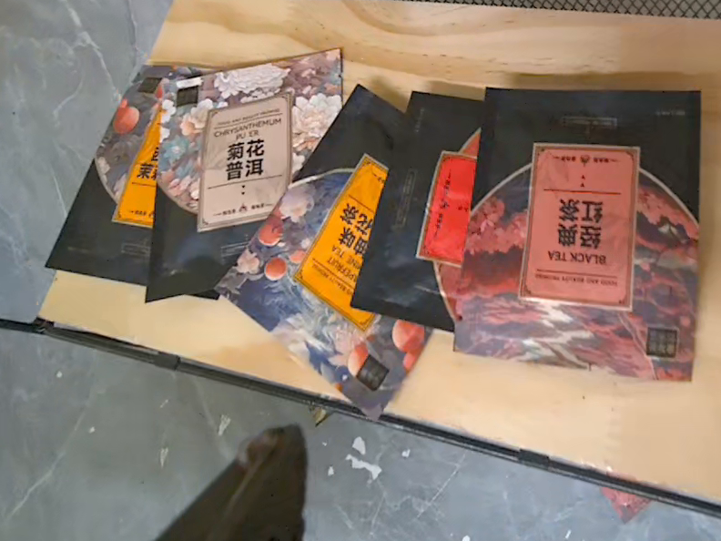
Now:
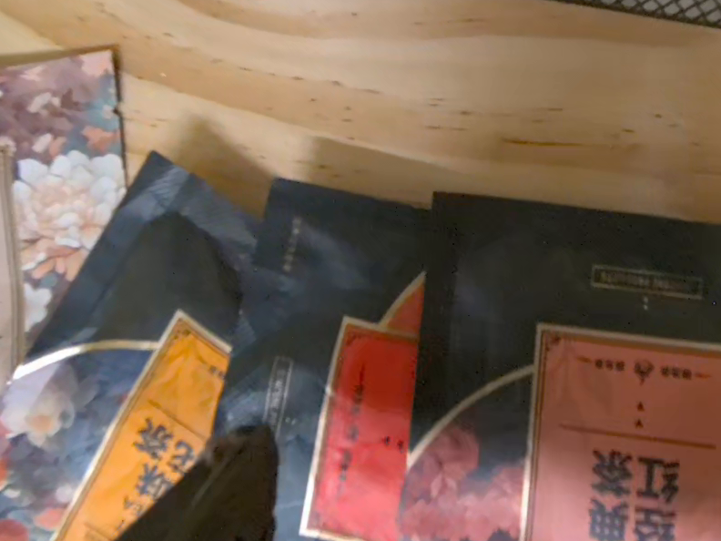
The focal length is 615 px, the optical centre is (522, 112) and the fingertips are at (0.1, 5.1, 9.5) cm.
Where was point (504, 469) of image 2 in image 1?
[516, 215]
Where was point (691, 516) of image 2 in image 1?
[609, 229]
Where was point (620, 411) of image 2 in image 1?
[573, 180]
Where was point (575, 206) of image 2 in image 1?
[552, 89]
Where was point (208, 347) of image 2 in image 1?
[377, 168]
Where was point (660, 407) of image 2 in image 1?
[593, 176]
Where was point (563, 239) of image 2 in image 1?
[545, 103]
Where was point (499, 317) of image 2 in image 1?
[516, 143]
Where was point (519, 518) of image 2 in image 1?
[523, 238]
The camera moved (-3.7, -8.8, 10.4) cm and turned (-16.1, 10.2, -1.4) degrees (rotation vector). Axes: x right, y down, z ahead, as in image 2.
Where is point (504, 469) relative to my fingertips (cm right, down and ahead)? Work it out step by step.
In image 1: (516, 215)
Lens distortion: small
Without the rotation = (516, 215) rotated by (16.1, -10.2, 1.4) degrees = (404, 39)
Shift in y = 39 - 469 = -430 px
Pixels from centre = 39 - 112 = -73 px
Depth = (focal length × move down - pixels from centre × move ahead) / shift = (615 × (-8.8) - (-73) × 10.4) / (-430) = (-5412 - (-759.2)) / (-430) = -4652.8 / (-430) = 10.8 cm
Right of the camera ≈ -0.3 cm
Down from the camera ≈ 5.9 cm
From the fingertips = (right, down, depth) - fingertips = (-0.3, 5.9, 10.8) - (0.1, 5.1, 9.5) = (-0.4, 0.8, 1.3) cm
Between the fingers? maybe
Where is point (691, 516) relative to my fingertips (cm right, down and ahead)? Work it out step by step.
In image 1: (609, 229)
Lens distortion: small
Without the rotation = (609, 229) rotated by (16.1, -10.2, 1.4) degrees = (497, 55)
Shift in y = 55 - 516 = -461 px
Pixels from centre = 55 - 112 = -57 px
Depth = (focal length × move down - pixels from centre × move ahead) / shift = (615 × (-8.8) - (-57) × 10.4) / (-461) = (-5412 - (-592.8)) / (-461) = -4819.2 / (-461) = 10.5 cm
Right of the camera ≈ 2.9 cm
Down from the camera ≈ 6.4 cm
From the fingertips = (right, down, depth) - fingertips = (2.9, 6.4, 10.5) - (0.1, 5.1, 9.5) = (2.8, 1.3, 1.0) cm
Between the fingers? maybe
